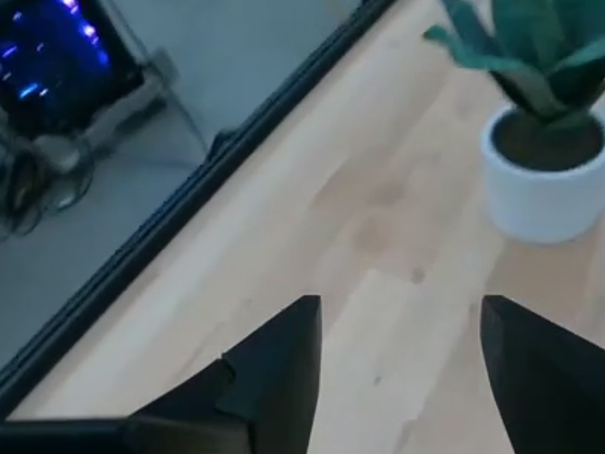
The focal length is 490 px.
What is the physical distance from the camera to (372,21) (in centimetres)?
67.5

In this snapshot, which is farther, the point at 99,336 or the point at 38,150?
the point at 38,150

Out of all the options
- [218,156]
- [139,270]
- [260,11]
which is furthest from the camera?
[260,11]

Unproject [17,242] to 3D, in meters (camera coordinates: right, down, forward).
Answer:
(-1.151, 0.067, 2.133)

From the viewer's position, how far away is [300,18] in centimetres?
248.8

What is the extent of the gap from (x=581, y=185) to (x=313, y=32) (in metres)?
2.23

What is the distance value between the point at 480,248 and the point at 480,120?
0.545 ft

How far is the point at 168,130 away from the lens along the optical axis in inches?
92.34

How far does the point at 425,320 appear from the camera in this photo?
0.36m

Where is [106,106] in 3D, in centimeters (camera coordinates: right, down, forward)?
(-85.1, -52.8, 227.2)

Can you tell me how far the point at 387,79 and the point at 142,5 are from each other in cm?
306.0

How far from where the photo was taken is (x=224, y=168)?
53.9 centimetres

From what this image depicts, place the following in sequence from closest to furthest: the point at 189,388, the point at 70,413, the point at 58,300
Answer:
the point at 189,388 → the point at 70,413 → the point at 58,300

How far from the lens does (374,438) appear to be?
0.32 meters

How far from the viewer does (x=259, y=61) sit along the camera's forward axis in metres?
2.33

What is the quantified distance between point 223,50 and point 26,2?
0.83 metres

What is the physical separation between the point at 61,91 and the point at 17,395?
2.02m

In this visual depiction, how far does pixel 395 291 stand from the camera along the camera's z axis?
38.5 cm

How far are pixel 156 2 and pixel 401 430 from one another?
11.009 ft

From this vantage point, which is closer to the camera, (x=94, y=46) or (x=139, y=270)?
(x=139, y=270)

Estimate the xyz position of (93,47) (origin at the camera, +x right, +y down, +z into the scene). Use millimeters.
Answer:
(-855, -740, 2141)

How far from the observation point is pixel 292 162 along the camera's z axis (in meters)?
0.53

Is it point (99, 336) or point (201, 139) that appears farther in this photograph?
point (201, 139)
